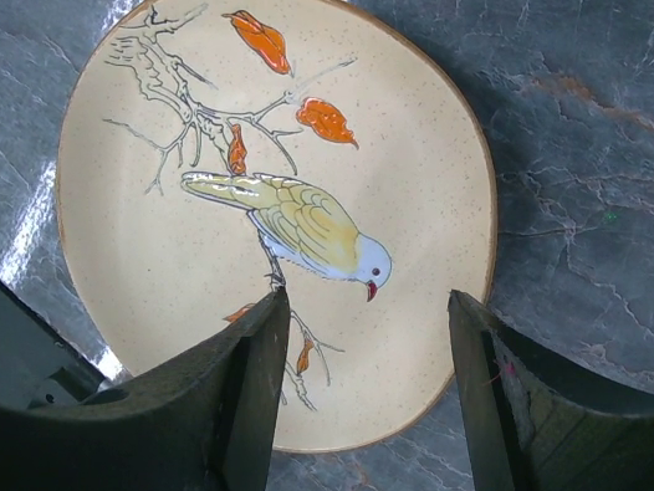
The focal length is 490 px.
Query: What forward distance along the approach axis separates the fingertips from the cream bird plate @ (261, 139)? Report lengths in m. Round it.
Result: 0.09 meters.
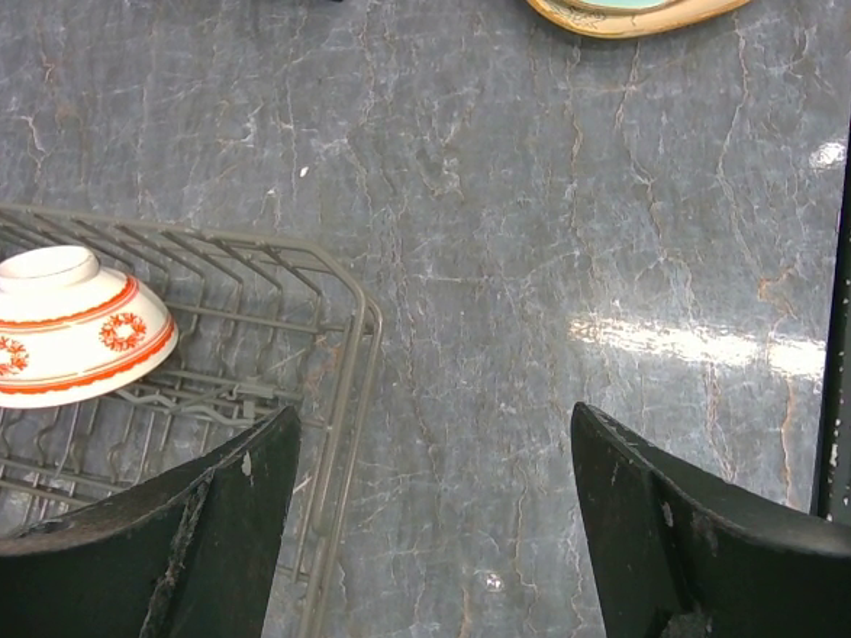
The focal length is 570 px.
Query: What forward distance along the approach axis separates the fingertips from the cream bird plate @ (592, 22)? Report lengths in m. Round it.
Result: 0.32 meters.
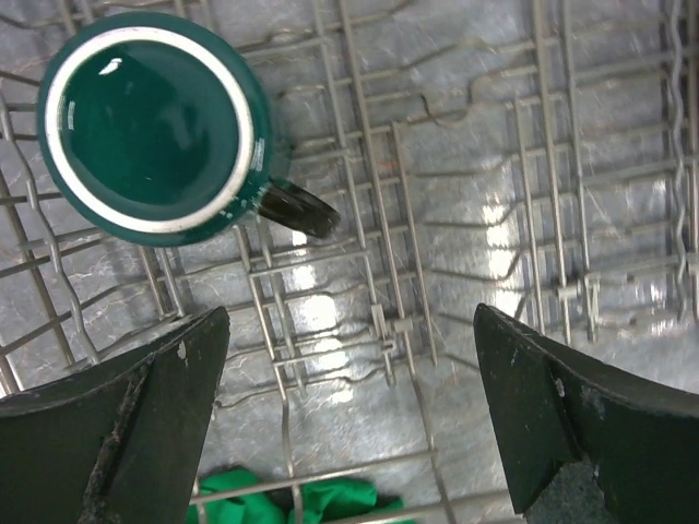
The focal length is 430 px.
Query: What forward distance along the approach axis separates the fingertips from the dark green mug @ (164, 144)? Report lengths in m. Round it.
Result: 0.05 meters.
